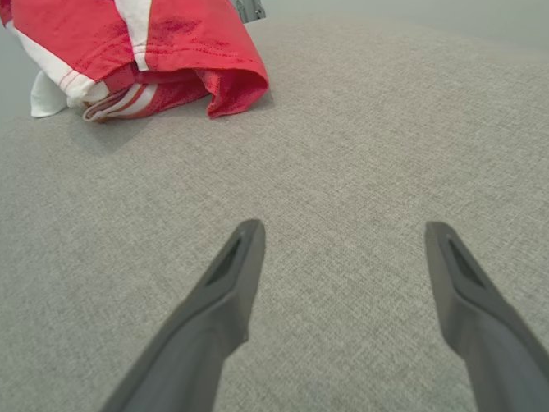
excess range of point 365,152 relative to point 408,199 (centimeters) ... 3.6
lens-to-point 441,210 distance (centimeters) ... 18.0
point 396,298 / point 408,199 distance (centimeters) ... 5.7
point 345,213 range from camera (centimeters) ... 19.5
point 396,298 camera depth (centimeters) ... 15.3
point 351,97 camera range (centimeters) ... 28.1
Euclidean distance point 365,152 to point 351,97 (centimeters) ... 7.1
